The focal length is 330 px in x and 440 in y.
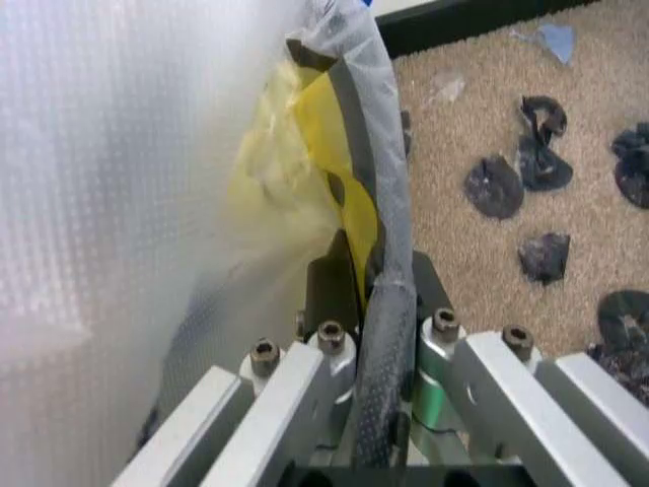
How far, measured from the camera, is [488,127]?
398 millimetres

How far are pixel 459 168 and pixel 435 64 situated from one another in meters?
0.124

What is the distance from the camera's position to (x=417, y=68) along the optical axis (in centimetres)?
43.5

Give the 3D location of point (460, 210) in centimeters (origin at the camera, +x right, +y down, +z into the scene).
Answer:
(15.6, -3.0, 36.9)

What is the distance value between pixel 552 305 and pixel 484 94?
0.209m

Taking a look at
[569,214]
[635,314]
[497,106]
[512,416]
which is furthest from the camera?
[497,106]

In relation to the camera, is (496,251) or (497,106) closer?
(496,251)

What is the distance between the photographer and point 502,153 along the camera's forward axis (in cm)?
38.5

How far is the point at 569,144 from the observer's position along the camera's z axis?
0.379 m

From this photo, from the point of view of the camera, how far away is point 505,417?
0.063 meters

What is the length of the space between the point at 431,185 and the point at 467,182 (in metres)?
0.041

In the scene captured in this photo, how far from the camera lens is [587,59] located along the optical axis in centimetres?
41.2

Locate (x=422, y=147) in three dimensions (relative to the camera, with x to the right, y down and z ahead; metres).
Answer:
(0.122, -0.090, 0.399)

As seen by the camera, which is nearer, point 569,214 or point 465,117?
point 569,214

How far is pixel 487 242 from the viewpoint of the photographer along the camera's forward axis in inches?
13.95

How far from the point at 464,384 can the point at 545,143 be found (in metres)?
0.395

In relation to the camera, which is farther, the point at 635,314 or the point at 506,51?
the point at 506,51

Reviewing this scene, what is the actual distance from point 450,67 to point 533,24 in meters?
0.122

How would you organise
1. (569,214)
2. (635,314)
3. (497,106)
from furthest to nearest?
(497,106) → (569,214) → (635,314)

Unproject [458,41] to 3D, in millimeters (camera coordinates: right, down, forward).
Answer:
(185, -208, 441)

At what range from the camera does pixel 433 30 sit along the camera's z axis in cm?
42.7

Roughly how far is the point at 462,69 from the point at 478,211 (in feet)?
0.516

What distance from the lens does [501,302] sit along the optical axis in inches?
13.09
